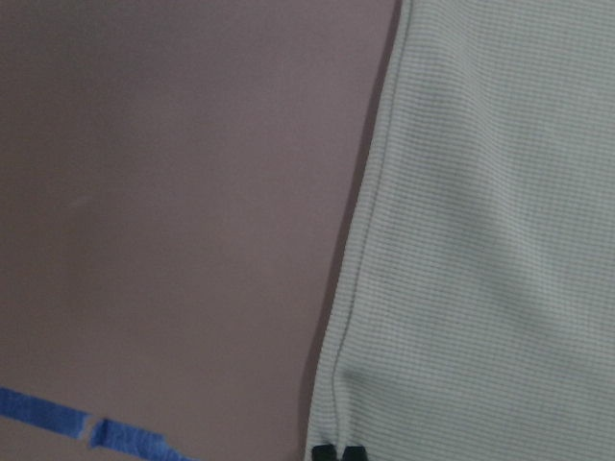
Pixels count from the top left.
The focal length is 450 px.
1. From this vantage point, how far off is pixel (477, 400) (cm)?
16.0
2. How far back from the lens is pixel (344, 205) (cm)?
16.4
3. In this photo, does pixel (301, 402) lie less than 24 cm from the point the shot was taken from?
yep
